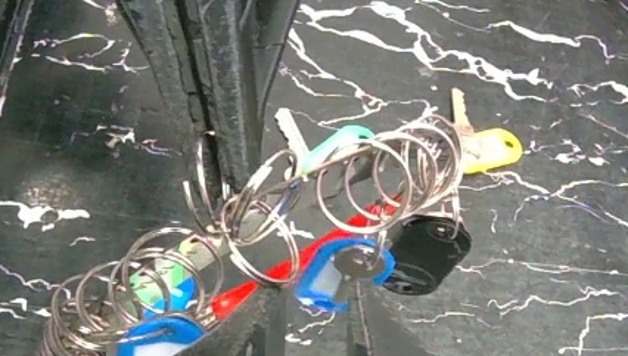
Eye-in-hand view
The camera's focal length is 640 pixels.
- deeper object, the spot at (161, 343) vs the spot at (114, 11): the spot at (114, 11)
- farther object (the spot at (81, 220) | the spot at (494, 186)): the spot at (494, 186)
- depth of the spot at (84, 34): 31.6 centimeters
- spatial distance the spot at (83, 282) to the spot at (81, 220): 3.3 centimeters
